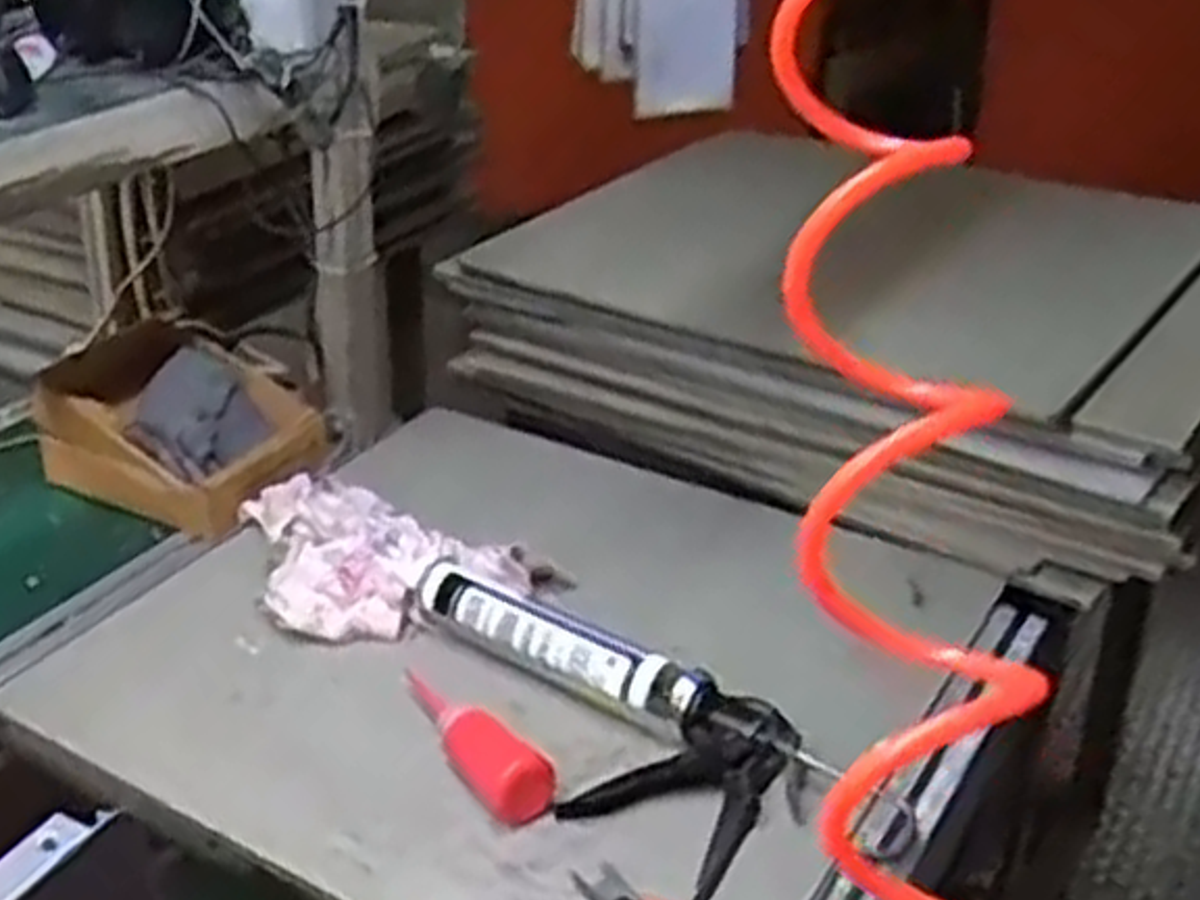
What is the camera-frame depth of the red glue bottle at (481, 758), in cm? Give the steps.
Edge pixels: (407, 672), (547, 812)
Actual size parallel to the image plane ≈ 14.1 cm
Size in pixels = √((547 - 407)² + (812 - 672)²) = 198 px
Focal length ≈ 1420 px
Distance from the camera = focal length · actual size / size in pixels = 1420 · 14.1 / 198 = 101.1 cm
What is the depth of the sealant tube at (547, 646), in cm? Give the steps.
Edge pixels: (415, 586), (703, 712)
Actual size parallel to the image plane ≈ 23.9 cm
Size in pixels = √((703 - 415)² + (712 - 586)²) = 314 px
Distance from the camera = focal length · actual size / size in pixels = 1420 · 23.9 / 314 = 108.1 cm
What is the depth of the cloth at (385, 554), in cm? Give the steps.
Edge pixels: (275, 484), (560, 591)
Actual size parallel to the image plane ≈ 26.3 cm
Size in pixels = √((560 - 275)² + (591 - 484)²) = 304 px
Distance from the camera = focal length · actual size / size in pixels = 1420 · 26.3 / 304 = 122.8 cm
